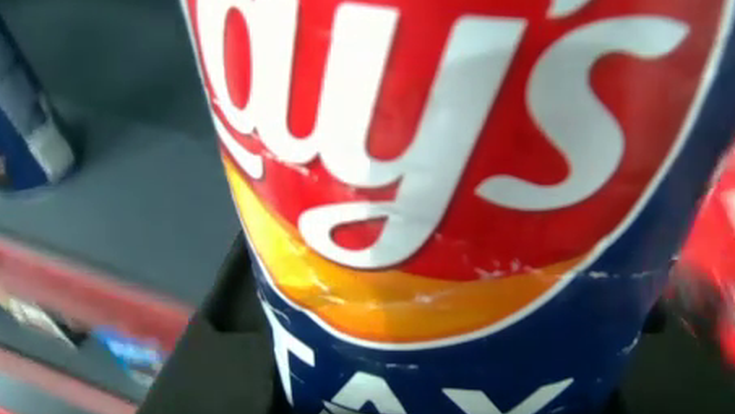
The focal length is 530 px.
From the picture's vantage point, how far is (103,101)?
446mm

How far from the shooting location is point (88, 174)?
1.304 ft

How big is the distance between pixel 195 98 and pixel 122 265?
0.517ft

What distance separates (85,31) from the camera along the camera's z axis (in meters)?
0.507

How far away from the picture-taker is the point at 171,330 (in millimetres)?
335

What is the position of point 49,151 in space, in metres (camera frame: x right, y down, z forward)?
(-0.224, -0.039, 0.379)

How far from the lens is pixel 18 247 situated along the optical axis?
357mm

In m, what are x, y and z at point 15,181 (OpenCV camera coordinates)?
(-0.248, -0.018, 0.380)

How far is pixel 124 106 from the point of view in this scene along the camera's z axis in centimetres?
44.0

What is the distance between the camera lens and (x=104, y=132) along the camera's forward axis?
423 mm

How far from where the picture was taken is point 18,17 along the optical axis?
523 mm

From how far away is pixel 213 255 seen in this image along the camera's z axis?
0.349m

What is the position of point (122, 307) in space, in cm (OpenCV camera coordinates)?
(-15.4, 6.3, 34.2)
